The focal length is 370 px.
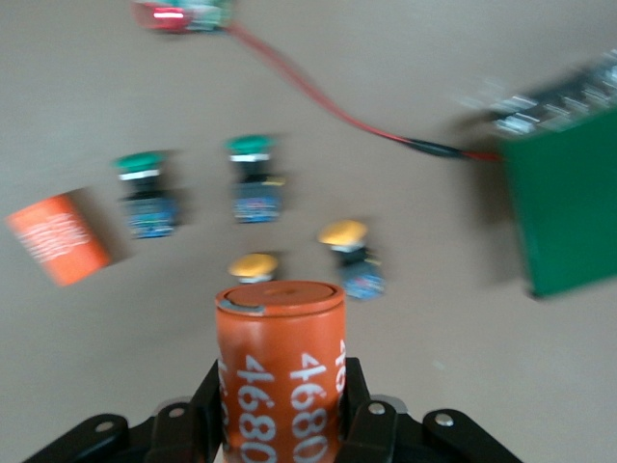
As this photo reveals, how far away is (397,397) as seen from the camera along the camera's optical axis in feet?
1.525

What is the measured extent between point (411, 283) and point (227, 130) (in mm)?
248

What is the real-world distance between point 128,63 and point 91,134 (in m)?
0.078

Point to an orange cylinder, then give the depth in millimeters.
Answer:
[279, 357], 113 millimeters

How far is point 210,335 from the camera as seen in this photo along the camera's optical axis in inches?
17.05

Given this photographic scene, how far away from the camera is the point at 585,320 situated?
1.393 feet

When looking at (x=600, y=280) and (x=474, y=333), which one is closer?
(x=600, y=280)

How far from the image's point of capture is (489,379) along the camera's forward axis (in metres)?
0.455

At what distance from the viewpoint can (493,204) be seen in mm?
376

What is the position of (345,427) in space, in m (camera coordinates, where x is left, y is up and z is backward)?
(-0.012, -0.066, -0.128)

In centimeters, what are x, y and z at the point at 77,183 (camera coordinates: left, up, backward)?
(23.4, 5.2, -37.1)

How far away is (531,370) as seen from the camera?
0.450 m

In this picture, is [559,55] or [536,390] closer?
[559,55]

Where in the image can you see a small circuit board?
(182, 14)

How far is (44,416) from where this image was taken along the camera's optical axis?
477 millimetres

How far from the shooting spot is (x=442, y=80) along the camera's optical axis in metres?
0.335

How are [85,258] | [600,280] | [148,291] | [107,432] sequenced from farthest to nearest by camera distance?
[148,291]
[85,258]
[600,280]
[107,432]

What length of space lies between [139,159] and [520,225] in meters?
0.341

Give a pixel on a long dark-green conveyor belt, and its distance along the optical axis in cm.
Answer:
(568, 212), 30.5 cm

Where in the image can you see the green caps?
[145,188]

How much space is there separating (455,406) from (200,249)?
1.215 feet
